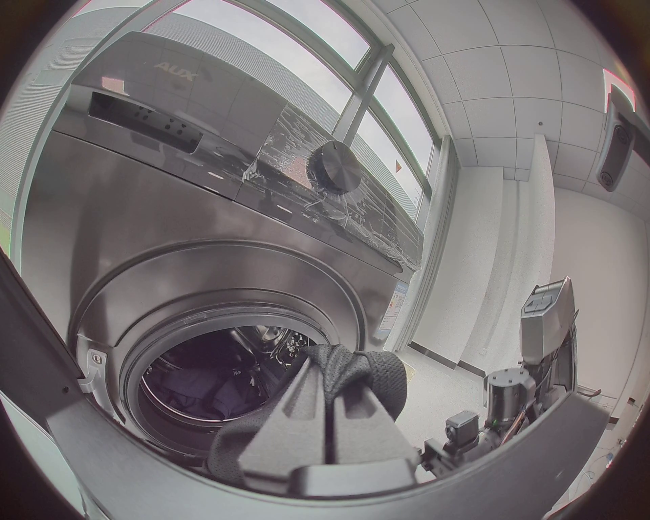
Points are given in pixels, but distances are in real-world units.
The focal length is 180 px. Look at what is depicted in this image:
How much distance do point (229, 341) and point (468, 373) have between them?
101.61 inches

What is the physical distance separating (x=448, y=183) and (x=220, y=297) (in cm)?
255.8

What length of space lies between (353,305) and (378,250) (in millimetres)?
91

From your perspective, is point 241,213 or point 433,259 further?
point 433,259

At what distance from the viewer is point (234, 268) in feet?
0.50

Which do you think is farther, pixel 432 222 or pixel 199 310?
pixel 432 222

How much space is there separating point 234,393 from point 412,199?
2.11 meters

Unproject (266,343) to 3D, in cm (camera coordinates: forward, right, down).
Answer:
(53.1, -18.9, 27.7)

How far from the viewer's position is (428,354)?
1.88m

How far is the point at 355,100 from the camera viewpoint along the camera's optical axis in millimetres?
952

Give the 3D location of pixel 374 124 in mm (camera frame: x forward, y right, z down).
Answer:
(1168, 403, -1083)

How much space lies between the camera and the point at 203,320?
0.14 meters

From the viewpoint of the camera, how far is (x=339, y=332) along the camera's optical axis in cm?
26.5

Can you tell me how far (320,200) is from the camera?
17.4cm

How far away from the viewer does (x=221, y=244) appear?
0.453ft

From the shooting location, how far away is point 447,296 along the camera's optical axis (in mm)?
1910

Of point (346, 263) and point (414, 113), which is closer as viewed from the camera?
point (346, 263)

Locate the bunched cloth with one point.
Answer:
[369,369]
